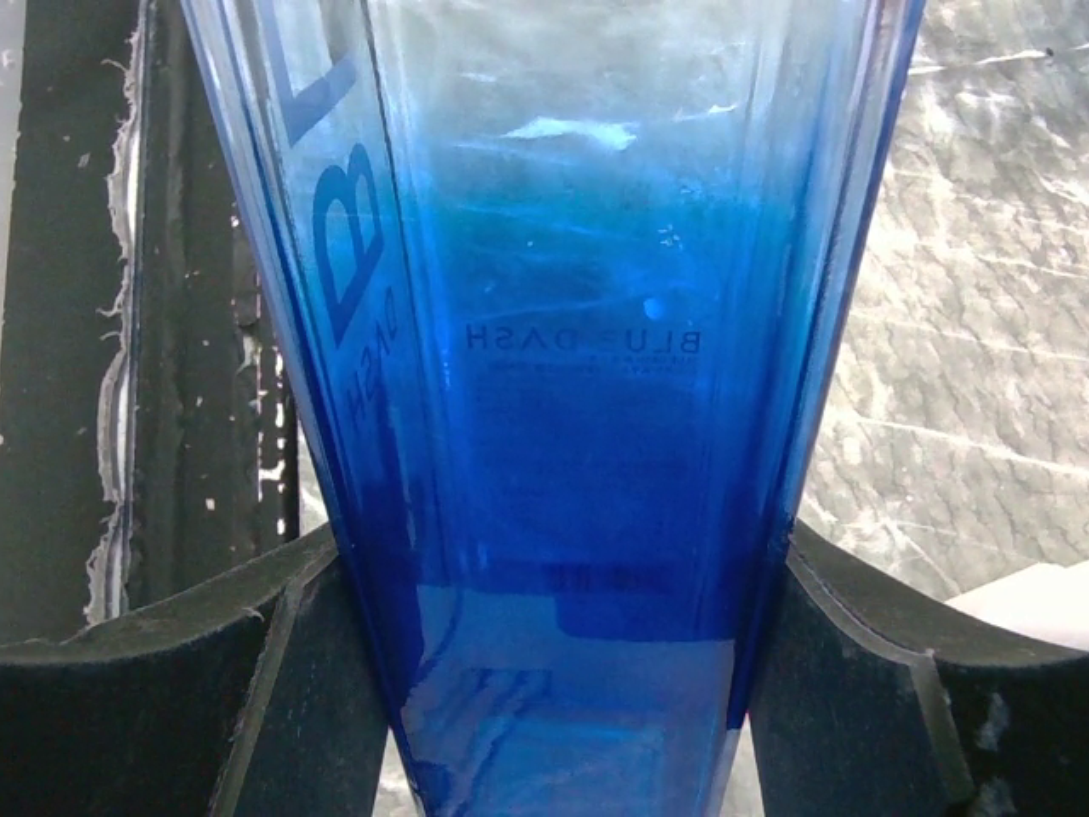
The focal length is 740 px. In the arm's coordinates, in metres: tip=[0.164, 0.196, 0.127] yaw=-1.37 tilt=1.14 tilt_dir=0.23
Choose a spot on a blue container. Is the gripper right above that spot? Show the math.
Blue container: pixel (555, 182)
Spot straight below the gripper: (573, 497)
Error right in the picture ≈ 0.008 m (measured in the arm's xy plane; from this camera angle, the point appears left of the landing spot)
Error up in the picture ≈ 0.015 m
Picture right, in the arm's axes = (cos(yaw), sin(yaw)) = (cos(-1.37), sin(-1.37)) = (0.199, -0.980)
Picture up, in the arm's axes = (-sin(yaw), cos(yaw)) = (0.980, 0.199)
Move = error right × picture right + error up × picture up = 0.008 × (0.199, -0.980) + 0.015 × (0.980, 0.199) = (0.016, -0.005) m
Target = tip + move = (0.164, 0.196) + (0.016, -0.005) = (0.180, 0.191) m
Length of the move = √(0.016² + (-0.005)²) = 0.017 m
Lined up (within 0.02 m)? 0.017 < 0.02, so yes
